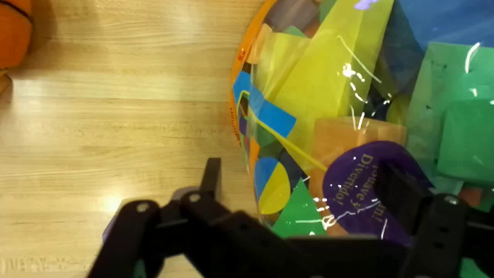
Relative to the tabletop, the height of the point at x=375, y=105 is 0.165 metres.
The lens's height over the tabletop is 0.306 metres.
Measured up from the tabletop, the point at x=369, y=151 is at 0.175 metres.
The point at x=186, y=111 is 0.000 metres above the tabletop.
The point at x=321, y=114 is 0.157 metres above the tabletop.
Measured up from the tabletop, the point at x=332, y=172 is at 0.171 metres.
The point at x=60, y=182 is 0.000 metres above the tabletop.
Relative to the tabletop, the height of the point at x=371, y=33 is 0.155 metres.
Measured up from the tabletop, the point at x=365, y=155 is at 0.175 metres.
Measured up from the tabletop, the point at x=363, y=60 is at 0.157 metres.
